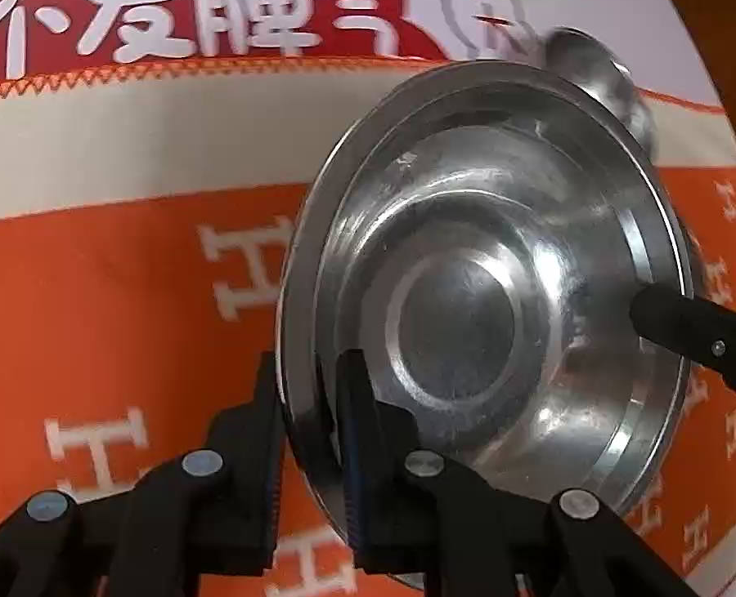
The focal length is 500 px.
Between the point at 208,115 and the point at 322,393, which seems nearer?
the point at 322,393

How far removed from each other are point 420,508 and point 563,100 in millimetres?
125

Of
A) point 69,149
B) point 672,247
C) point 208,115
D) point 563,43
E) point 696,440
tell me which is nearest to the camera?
point 672,247

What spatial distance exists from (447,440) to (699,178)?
44.3 cm

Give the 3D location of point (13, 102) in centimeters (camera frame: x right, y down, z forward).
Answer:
(-17.7, -9.6, 19.2)

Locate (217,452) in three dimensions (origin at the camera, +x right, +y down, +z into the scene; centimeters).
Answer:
(-2.6, 2.9, 8.6)

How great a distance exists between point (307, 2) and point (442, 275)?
0.212 meters

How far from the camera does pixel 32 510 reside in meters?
0.062

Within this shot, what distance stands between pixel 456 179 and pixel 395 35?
0.599 ft

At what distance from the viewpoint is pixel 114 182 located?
0.691 feet

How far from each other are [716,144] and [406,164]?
20.91 inches

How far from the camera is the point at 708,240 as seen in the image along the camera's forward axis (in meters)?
0.414

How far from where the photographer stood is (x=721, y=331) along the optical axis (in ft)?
0.432

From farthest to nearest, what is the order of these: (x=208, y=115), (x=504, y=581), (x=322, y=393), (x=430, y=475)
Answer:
(x=208, y=115) → (x=322, y=393) → (x=430, y=475) → (x=504, y=581)

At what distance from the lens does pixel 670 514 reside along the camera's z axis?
0.337 metres

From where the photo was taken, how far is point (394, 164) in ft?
0.466

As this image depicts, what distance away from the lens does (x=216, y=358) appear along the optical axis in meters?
0.220

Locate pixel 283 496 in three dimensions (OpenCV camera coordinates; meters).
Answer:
(-0.037, 0.095, 0.223)

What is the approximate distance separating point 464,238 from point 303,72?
0.505 ft

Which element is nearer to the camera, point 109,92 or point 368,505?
point 368,505

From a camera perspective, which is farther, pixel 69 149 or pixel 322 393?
pixel 69 149

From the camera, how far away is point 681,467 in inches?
13.70

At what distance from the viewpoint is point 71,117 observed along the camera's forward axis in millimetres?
205
